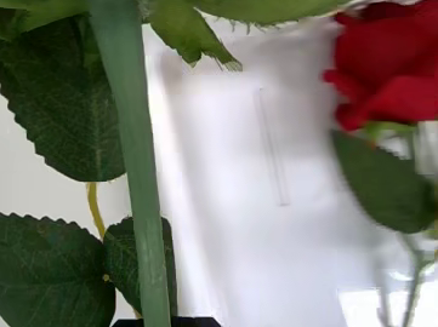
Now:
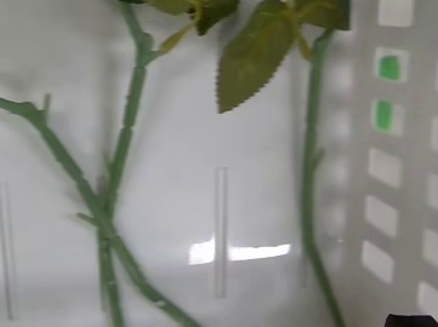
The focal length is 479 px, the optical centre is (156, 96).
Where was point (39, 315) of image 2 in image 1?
out of view
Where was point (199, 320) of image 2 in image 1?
out of view
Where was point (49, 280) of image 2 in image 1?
out of view
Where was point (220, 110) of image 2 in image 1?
out of view
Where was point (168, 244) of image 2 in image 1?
out of view
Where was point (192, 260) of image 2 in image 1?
out of view
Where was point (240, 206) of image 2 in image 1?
out of view
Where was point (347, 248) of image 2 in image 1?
out of view
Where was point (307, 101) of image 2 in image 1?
out of view
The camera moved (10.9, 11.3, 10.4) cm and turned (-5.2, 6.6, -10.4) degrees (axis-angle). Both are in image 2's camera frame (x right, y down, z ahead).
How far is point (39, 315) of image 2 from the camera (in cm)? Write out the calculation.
In image 1: out of view, so can't triangulate
Estimated depth ≈ 24.0 cm
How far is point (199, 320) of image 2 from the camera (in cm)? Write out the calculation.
In image 1: out of view, so can't triangulate
Estimated depth ≈ 25.3 cm
